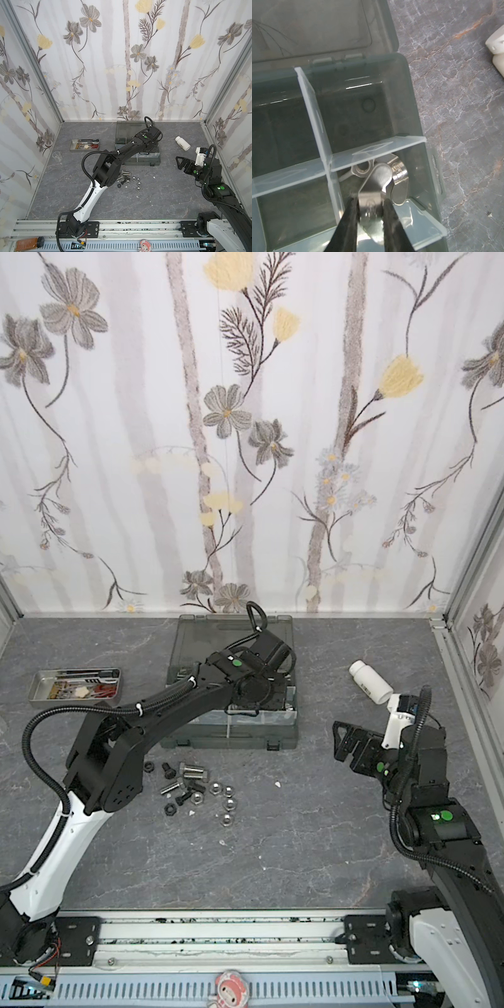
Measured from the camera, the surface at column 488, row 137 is 19.3 cm away.
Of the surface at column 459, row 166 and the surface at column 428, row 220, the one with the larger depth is the surface at column 459, row 166.
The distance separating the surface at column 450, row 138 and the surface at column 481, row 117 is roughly 5.3 cm.
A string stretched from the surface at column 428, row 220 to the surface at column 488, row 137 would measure 13.8 cm.
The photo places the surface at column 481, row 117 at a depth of 19.1 cm.
